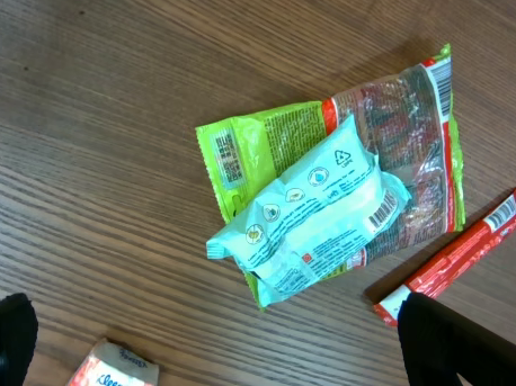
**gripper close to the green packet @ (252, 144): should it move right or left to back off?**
left

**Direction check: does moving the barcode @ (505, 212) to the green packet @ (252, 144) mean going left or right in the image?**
left

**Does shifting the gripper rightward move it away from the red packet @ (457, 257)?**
no

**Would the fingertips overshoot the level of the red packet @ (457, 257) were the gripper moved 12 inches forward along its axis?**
yes

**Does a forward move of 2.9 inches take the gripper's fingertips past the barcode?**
no

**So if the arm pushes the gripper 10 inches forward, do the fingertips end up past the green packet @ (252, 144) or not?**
yes

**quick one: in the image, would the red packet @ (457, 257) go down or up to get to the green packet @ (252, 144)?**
up

